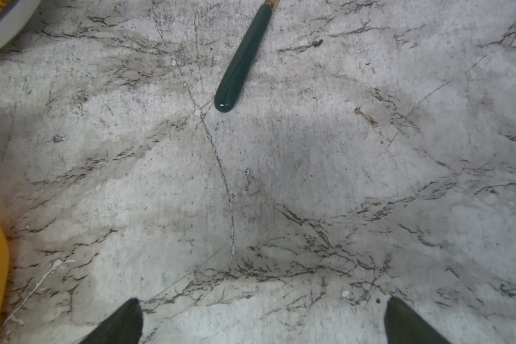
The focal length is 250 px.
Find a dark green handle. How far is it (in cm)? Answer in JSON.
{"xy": [237, 72], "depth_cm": 17.7}
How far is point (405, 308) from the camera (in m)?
0.086
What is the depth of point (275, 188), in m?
0.169
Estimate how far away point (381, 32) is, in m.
0.194
